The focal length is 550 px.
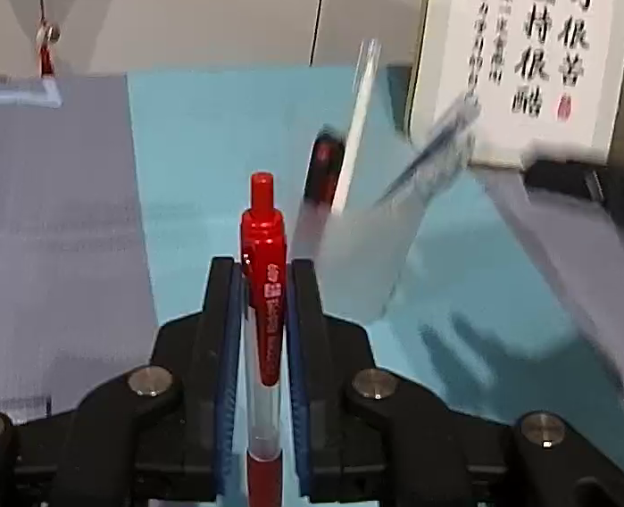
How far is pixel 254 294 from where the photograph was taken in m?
0.120

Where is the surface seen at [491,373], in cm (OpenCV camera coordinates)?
(10.3, 7.2, 30.1)

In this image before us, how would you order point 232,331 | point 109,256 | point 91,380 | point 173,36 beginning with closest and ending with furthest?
point 232,331, point 91,380, point 109,256, point 173,36

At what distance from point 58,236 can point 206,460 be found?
28.4cm

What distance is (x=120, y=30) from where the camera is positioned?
2.001ft

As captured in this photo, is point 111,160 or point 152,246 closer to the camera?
point 152,246

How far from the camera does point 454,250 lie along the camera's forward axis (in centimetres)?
36.2

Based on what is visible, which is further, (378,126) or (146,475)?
(378,126)

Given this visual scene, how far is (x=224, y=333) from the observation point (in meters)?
0.095

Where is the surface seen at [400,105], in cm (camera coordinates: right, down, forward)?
(7.9, -12.8, 46.7)

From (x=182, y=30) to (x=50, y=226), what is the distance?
1.353 feet

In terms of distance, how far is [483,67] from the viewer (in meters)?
0.394

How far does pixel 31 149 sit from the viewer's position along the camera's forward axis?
0.361 m

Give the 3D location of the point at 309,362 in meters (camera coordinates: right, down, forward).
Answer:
(0.000, 0.019, 0.095)

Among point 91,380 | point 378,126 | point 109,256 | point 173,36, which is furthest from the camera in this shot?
point 173,36

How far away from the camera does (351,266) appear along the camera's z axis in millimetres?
265

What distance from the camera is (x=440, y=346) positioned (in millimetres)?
309

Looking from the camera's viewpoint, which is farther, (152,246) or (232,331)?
(152,246)

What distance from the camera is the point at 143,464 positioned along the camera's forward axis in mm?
71

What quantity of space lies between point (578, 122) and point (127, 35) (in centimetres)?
52.9

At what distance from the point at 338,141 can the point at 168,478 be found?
164 mm

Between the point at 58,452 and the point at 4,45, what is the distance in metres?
0.679

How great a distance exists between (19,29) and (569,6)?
0.614m
